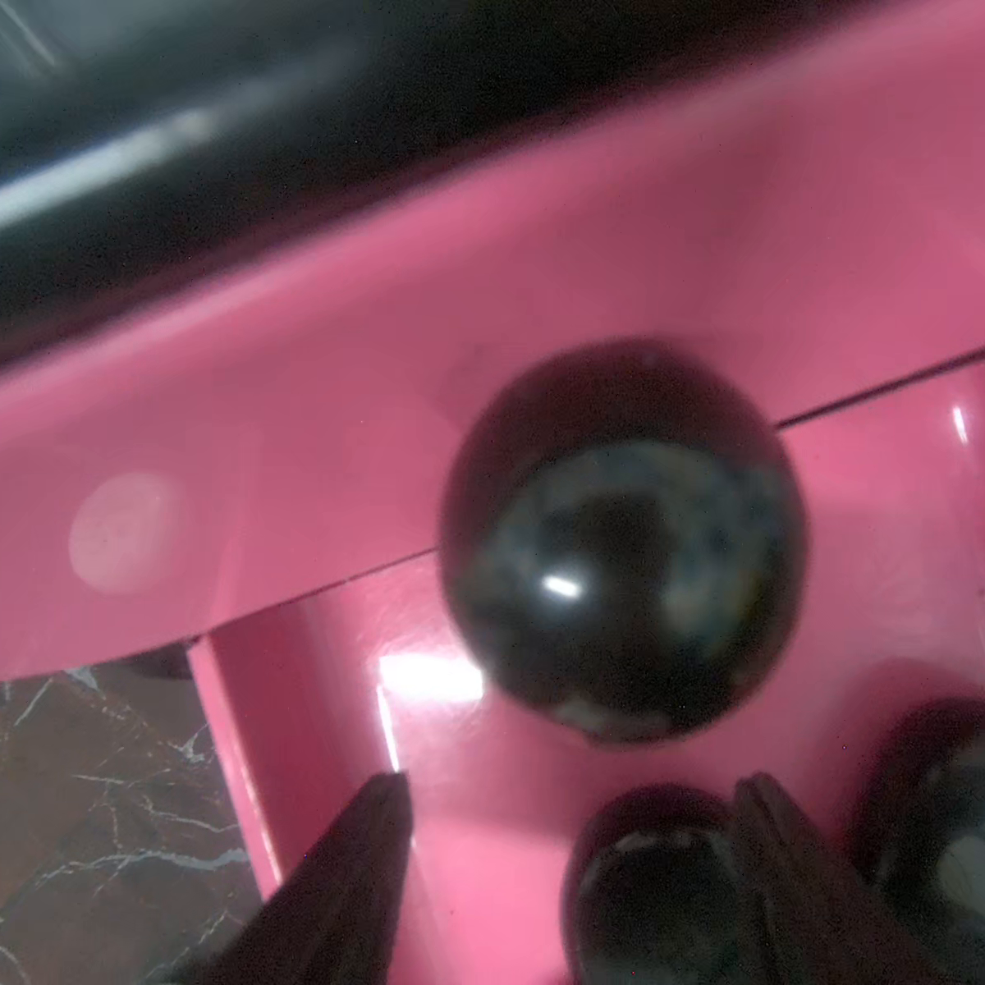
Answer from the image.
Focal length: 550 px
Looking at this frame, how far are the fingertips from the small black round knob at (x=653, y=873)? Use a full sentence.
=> Measured from the fingertips, the small black round knob at (x=653, y=873) is 3.3 cm away.
